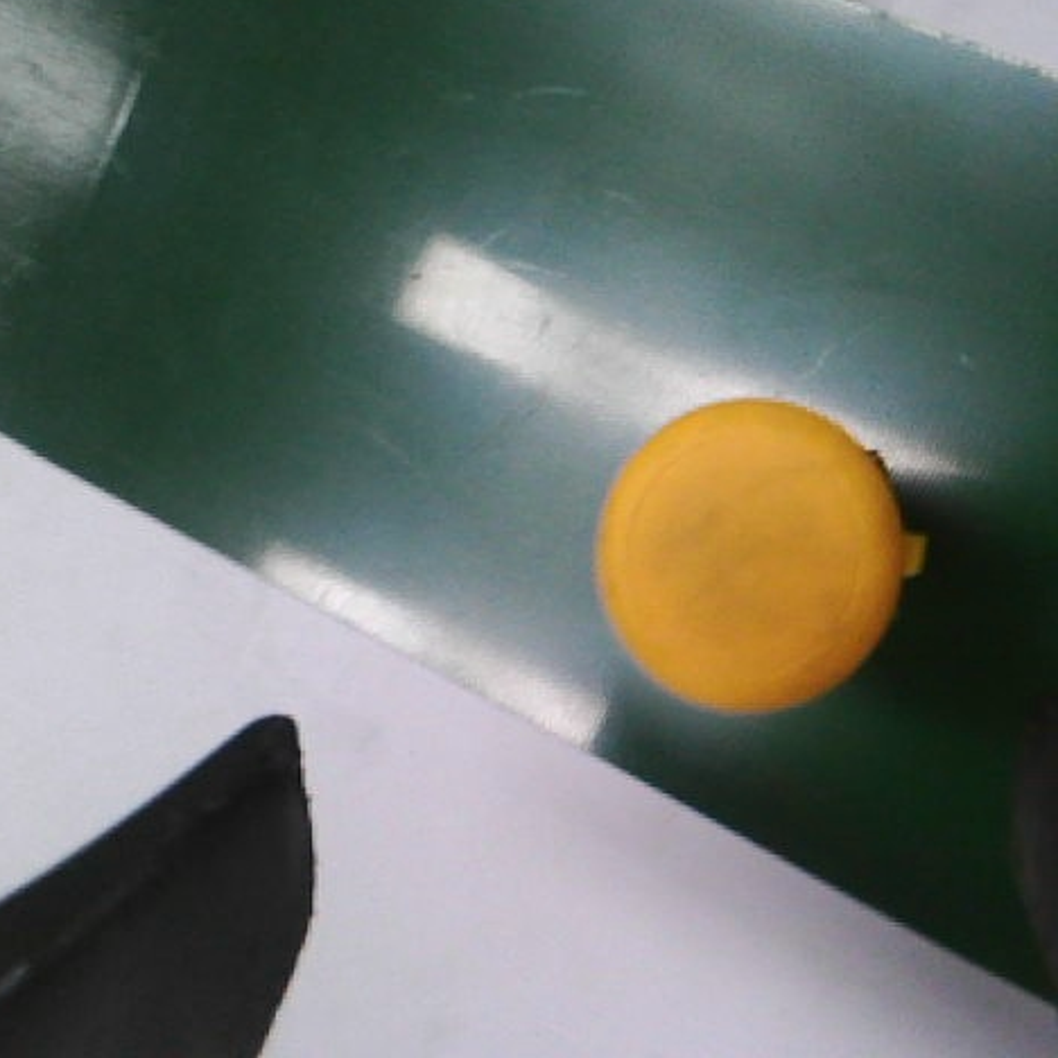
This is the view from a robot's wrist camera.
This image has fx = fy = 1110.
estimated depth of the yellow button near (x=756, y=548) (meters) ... 0.122
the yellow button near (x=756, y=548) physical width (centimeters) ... 3.5
